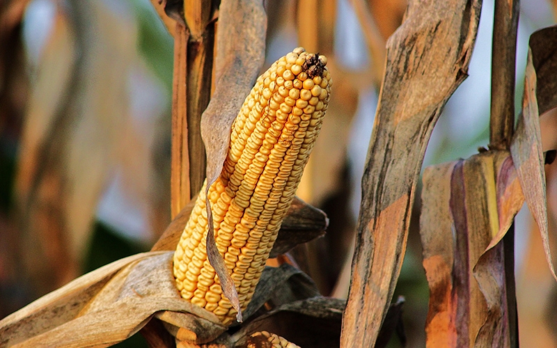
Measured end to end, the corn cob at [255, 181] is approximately one hundred sixty-five millimetres.
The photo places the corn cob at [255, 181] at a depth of five hundred twenty-two millimetres.
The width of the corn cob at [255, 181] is forty-six millimetres.
